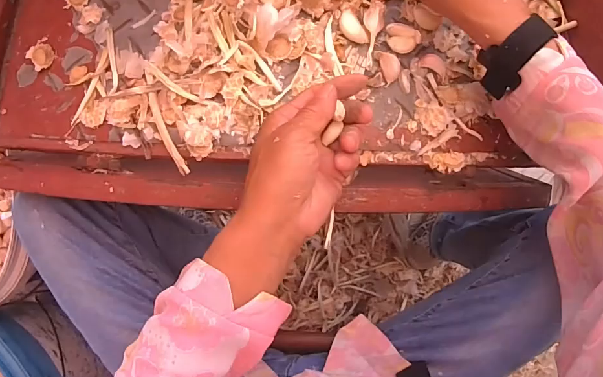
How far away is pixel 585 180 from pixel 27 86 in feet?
1.57

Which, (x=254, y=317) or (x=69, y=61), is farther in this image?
(x=69, y=61)

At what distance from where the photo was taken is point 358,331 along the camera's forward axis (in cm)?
43.1

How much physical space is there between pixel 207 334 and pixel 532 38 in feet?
0.99

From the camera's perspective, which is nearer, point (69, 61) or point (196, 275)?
point (196, 275)

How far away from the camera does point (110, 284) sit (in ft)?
1.21

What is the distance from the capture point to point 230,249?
0.814 ft

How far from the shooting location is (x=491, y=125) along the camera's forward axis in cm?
35.3

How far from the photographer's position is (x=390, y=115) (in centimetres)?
34.7

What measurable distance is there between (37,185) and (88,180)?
0.182 ft

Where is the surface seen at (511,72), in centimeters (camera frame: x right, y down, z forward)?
(15.6, -8.0, 25.6)

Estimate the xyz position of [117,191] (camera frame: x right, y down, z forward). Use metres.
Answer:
(-0.160, 0.007, 0.323)

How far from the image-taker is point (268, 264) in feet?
0.82

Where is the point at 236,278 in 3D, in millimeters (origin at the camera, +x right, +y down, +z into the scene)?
(-41, 58, 246)

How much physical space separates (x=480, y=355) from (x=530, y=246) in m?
0.12

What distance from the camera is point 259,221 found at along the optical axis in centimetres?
24.6

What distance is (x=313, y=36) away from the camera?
33.4 cm

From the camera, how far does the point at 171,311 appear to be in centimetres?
25.2

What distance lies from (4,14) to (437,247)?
0.68 m

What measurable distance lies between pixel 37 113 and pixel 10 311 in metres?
0.36
